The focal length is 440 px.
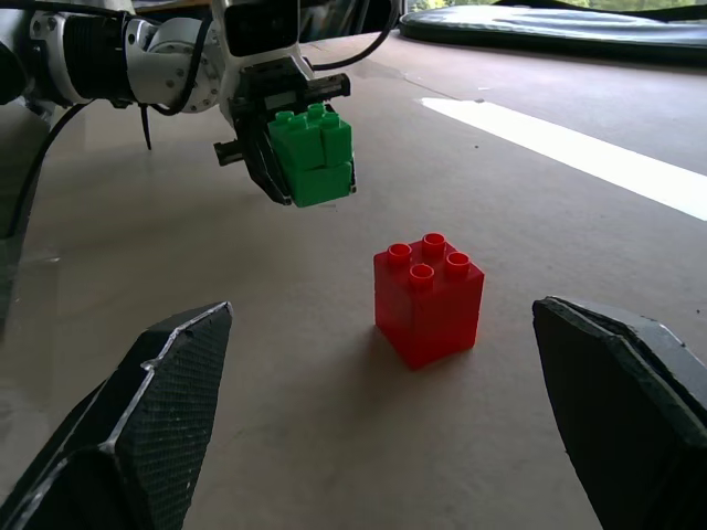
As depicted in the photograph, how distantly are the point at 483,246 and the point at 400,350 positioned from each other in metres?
0.09

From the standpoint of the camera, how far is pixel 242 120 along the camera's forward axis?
264 millimetres

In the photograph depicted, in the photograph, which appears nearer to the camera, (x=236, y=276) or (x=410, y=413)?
(x=410, y=413)

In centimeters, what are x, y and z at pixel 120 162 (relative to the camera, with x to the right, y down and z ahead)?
(-18.6, -8.4, 36.0)

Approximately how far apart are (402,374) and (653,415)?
4.56 inches

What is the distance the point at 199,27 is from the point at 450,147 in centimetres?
20.7

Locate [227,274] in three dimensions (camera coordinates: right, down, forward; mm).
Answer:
(-63, 5, 233)

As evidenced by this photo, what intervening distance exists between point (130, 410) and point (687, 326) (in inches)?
8.21

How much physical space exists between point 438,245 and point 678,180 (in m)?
0.22

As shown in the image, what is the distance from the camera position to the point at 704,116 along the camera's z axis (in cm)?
36.1

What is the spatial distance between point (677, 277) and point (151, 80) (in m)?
0.35

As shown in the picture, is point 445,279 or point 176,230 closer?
point 445,279

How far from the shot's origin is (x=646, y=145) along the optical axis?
0.32m

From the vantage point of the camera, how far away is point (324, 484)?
139mm

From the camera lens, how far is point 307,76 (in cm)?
27.4

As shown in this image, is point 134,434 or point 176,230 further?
point 176,230

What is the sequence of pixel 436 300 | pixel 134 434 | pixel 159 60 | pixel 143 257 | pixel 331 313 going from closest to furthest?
pixel 134 434, pixel 436 300, pixel 331 313, pixel 143 257, pixel 159 60

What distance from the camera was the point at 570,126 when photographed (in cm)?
36.7

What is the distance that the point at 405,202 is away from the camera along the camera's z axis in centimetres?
28.1

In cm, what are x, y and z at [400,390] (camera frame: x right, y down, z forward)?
(2.1, 4.8, 16.6)

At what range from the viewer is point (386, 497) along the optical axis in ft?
0.44

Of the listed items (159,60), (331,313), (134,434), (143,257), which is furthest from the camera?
(159,60)

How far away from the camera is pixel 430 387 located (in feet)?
0.55
